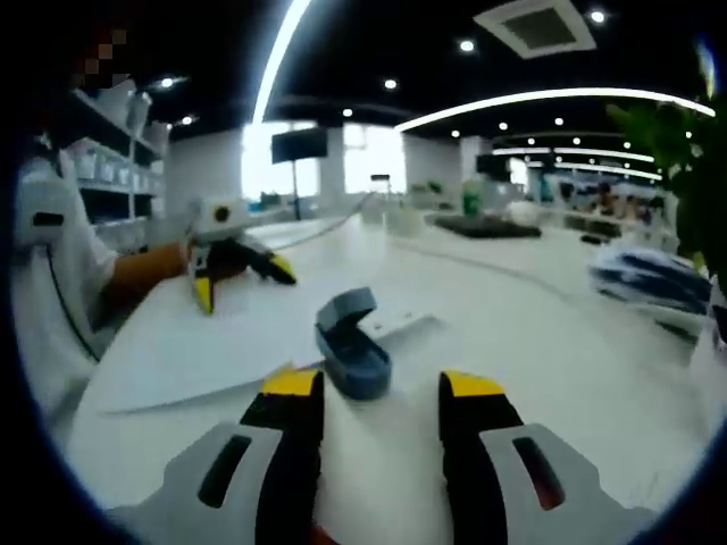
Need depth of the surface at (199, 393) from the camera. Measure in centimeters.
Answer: 10.4 cm
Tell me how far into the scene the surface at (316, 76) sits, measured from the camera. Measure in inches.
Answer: 110.9 in
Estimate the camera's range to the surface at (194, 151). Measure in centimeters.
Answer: 312.7 cm
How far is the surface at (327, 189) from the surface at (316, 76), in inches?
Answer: 86.4 in
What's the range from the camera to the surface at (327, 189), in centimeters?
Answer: 447.0 cm
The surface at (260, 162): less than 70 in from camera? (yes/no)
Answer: No
